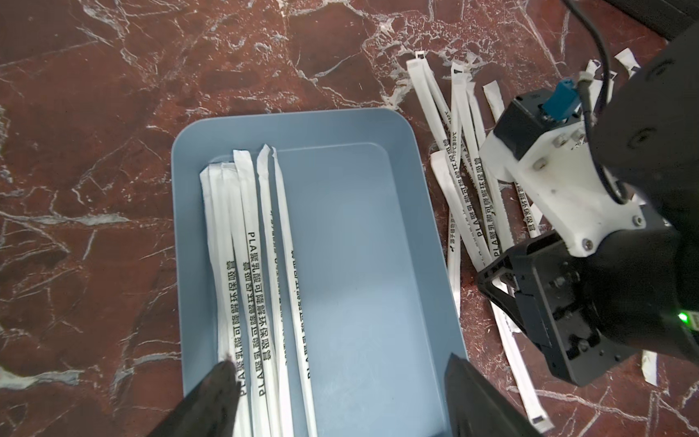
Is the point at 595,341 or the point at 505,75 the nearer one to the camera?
the point at 595,341

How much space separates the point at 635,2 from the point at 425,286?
18.56 inches

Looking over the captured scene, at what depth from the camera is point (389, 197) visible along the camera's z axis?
25.5cm

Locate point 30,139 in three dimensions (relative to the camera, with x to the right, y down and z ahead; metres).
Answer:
(-0.249, -0.058, 0.207)

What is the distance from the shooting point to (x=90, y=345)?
187 mm

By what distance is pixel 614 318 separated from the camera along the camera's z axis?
0.146m

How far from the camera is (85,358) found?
7.28 inches

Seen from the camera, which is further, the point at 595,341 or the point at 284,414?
the point at 284,414

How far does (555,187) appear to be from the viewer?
0.174 metres

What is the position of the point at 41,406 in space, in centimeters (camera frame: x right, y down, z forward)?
(-20.1, 11.4, 17.5)

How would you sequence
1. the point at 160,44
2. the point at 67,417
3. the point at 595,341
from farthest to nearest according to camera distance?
the point at 160,44 → the point at 67,417 → the point at 595,341

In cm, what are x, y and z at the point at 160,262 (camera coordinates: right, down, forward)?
(-14.4, 3.1, 20.6)

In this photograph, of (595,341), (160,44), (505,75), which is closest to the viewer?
(595,341)

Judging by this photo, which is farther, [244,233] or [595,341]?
[244,233]

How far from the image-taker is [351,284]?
0.230 metres

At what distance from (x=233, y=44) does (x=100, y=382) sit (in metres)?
0.276

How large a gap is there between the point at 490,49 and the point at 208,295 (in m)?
0.380

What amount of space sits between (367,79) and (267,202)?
6.20 inches

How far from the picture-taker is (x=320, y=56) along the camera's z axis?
27.6 centimetres

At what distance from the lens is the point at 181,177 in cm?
20.2

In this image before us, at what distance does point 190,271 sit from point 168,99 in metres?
0.147

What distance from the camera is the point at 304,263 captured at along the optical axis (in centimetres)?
22.5

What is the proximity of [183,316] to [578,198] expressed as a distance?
25.2 cm
